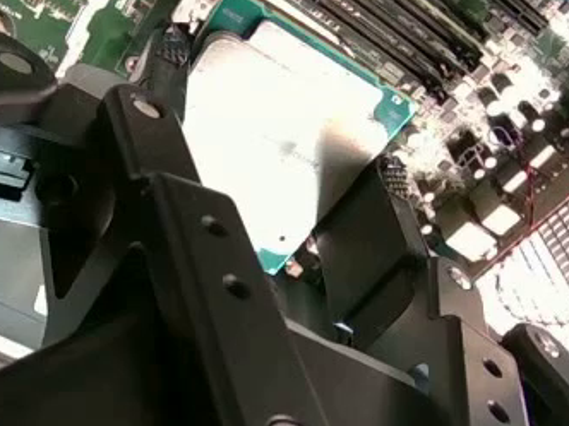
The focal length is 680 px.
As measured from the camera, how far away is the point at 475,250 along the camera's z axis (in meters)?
0.37

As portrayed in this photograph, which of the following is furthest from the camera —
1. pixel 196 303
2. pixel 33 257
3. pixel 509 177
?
pixel 509 177

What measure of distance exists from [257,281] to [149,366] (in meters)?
0.02

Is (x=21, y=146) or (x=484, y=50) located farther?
(x=484, y=50)

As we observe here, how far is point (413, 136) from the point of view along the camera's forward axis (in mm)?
362

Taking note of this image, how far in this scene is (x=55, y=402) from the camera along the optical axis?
0.222 feet

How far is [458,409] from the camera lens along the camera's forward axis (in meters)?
0.09

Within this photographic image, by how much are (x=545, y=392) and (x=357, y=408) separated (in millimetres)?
50

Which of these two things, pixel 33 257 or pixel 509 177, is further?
pixel 509 177

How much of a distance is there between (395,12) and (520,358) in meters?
0.23

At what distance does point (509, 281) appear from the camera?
0.35m

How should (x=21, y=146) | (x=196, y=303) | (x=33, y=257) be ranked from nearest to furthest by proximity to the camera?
(x=196, y=303)
(x=21, y=146)
(x=33, y=257)

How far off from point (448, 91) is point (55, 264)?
0.25 meters

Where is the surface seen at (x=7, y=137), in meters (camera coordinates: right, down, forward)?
(-0.044, -0.012, 0.106)

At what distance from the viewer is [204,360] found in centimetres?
7.3

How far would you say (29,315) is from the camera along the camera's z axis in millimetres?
260

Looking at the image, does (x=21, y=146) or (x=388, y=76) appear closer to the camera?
(x=21, y=146)

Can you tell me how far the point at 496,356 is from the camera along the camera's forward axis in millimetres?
113

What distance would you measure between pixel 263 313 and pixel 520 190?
0.31 m

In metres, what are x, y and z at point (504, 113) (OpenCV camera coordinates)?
(0.110, -0.049, 0.359)

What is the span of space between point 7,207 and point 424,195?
11.60 inches

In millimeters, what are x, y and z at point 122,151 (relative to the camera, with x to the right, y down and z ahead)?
(-26, -10, 109)

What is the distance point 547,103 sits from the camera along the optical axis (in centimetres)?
35.7
